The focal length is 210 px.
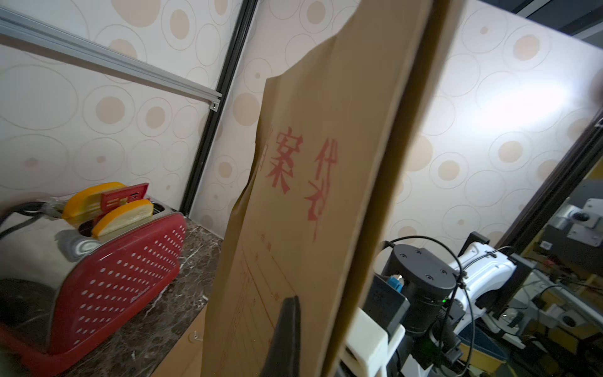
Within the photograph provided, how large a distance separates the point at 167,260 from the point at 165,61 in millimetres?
453

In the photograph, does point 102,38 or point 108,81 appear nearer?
point 102,38

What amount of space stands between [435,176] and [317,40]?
1.781 ft

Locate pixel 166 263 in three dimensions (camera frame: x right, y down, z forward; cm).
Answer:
(-30.0, 15.8, 47.9)

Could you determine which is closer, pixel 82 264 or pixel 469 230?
pixel 82 264

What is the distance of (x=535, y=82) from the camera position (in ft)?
1.845

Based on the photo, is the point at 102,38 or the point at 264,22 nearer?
the point at 102,38

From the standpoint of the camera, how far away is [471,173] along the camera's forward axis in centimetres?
62.9

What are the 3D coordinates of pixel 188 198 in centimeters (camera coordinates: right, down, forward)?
(-43.1, 3.5, 82.8)

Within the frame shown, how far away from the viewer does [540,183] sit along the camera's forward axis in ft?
1.957

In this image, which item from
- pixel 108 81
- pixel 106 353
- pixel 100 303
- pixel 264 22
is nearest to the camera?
pixel 100 303

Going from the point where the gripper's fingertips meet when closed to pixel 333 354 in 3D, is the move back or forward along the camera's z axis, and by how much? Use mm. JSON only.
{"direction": "back", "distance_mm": 30}

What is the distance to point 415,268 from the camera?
0.646ft

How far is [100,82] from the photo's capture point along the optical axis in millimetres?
423

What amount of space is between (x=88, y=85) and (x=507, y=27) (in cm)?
99.3

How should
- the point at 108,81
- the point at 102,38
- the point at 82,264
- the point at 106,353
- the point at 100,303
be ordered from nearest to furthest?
the point at 82,264
the point at 100,303
the point at 106,353
the point at 102,38
the point at 108,81

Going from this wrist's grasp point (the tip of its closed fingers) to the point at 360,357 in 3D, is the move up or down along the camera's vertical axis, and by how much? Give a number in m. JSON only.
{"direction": "down", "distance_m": 0.038}

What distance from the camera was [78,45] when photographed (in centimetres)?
34.7

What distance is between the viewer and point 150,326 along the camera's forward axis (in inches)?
17.04

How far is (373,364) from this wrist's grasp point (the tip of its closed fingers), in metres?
0.064

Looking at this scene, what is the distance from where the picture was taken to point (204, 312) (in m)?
0.504

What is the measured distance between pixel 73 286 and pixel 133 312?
168 millimetres

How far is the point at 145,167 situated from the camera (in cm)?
61.2

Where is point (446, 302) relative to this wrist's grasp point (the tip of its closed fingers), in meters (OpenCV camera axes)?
(0.141, 0.052, 0.107)

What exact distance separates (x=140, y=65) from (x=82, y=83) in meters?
0.107

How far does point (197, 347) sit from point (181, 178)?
527mm

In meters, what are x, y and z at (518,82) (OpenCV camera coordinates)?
(0.596, -0.270, 0.570)
